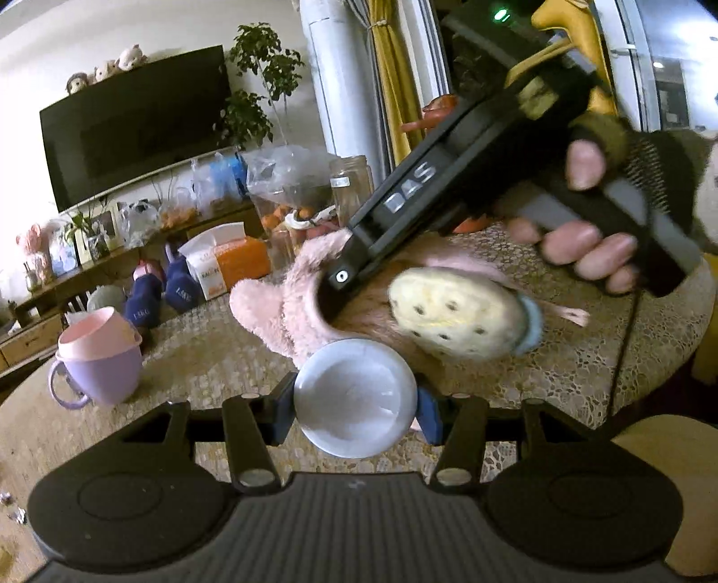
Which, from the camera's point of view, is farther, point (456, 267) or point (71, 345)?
point (71, 345)

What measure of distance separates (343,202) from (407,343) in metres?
0.37

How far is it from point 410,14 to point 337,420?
2.03 metres

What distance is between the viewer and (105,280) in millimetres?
1525

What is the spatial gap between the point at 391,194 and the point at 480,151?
0.04m

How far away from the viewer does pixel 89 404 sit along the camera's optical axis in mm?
310

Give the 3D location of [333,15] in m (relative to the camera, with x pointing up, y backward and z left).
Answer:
(1.553, -1.345, 0.120)

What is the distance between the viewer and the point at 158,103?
4.536ft

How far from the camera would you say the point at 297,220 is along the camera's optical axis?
61.1 centimetres

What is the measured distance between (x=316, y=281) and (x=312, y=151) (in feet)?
1.69

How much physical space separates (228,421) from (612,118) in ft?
0.62

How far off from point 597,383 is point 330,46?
1917 millimetres

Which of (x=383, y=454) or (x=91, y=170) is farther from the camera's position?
(x=91, y=170)

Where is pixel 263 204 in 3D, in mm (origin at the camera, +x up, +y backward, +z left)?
(180, -609, 177)

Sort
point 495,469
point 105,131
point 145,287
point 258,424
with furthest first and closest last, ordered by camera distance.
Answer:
point 105,131 → point 145,287 → point 495,469 → point 258,424

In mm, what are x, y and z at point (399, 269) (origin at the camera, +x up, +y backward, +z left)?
(13, -147, -19)

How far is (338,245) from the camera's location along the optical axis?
0.15 metres

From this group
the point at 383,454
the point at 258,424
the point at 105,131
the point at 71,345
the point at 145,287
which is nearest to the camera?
the point at 258,424

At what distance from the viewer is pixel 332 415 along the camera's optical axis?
0.385ft

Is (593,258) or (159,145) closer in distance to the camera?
(593,258)

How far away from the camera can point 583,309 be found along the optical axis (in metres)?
0.32

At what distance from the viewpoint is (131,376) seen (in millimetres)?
306

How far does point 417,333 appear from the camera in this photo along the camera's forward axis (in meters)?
0.14
